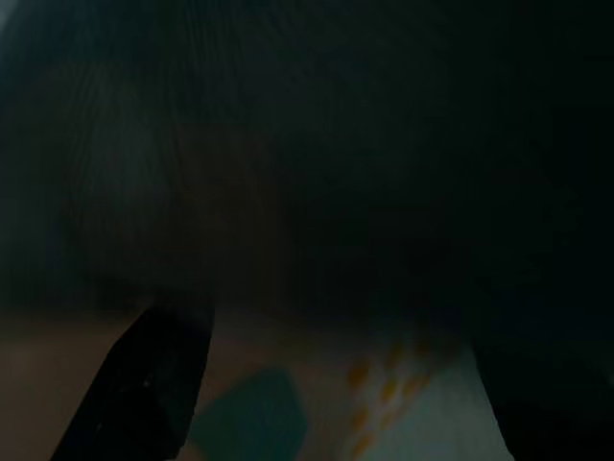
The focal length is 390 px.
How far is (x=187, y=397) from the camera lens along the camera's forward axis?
0.244 ft

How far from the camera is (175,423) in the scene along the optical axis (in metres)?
0.072

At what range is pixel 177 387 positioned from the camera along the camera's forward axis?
7.3 centimetres

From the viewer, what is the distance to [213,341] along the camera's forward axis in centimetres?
8.3
